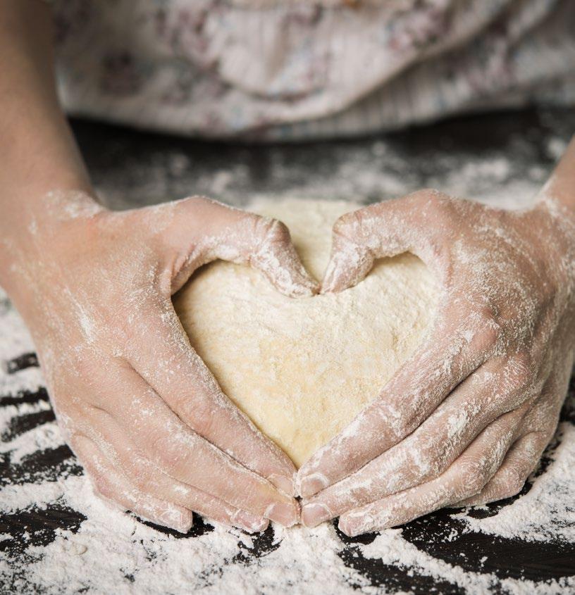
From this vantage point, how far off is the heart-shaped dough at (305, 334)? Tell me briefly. 37.1 centimeters from the camera.
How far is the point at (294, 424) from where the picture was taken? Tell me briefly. 36.1 centimeters from the camera.
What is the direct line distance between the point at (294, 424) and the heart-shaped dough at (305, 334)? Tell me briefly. My estimate is 3.2 centimeters.
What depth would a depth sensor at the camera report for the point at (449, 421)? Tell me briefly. Its depth is about 35.5 centimeters.
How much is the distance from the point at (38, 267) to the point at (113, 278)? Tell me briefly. Straight line: 3.9 centimeters.
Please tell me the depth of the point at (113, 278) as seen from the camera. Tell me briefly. Estimated at 37.3 centimeters.
